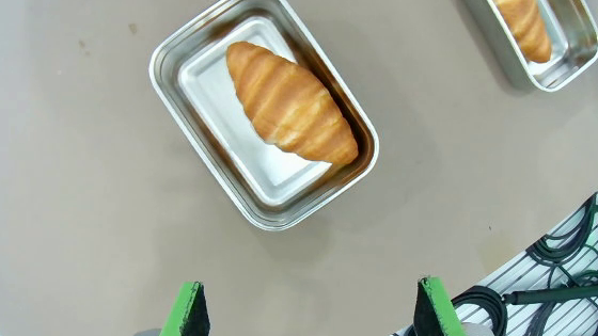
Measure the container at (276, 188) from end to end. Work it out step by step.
Physical size ≈ 19.1 cm
Endpoints: (200, 15), (329, 201)
Size in the image = √((329 − 200)² + (201 − 15)²) = 226 px
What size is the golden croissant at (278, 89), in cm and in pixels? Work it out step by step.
Physical size ≈ 12.3 cm
Endpoints: (248, 42), (323, 160)
Size in the image = √((323 − 248)² + (160 − 42)²) = 140 px
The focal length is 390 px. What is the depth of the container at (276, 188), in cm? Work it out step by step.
Distance = focal length × physical size / size in the image = 390 × 19.1 / 226 = 33.0 cm
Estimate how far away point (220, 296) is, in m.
0.38
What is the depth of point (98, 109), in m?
0.35
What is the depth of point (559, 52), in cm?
36.1
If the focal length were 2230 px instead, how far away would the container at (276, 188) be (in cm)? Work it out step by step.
Distance = focal length × physical size / size in the image = 2230 × 19.1 / 226 = 188.5 cm
